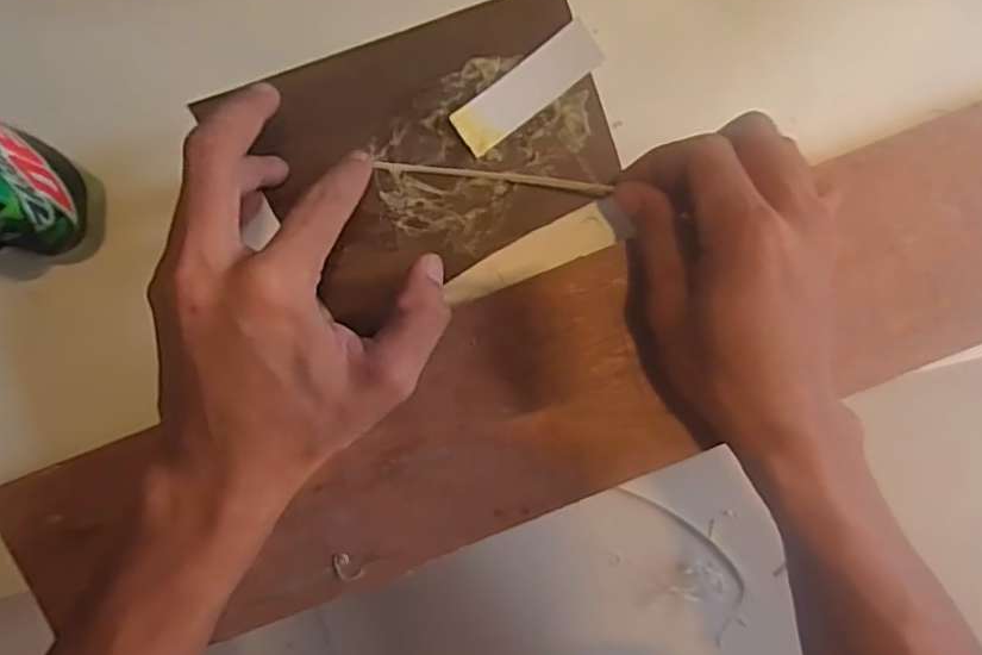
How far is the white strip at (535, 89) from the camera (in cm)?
31.7
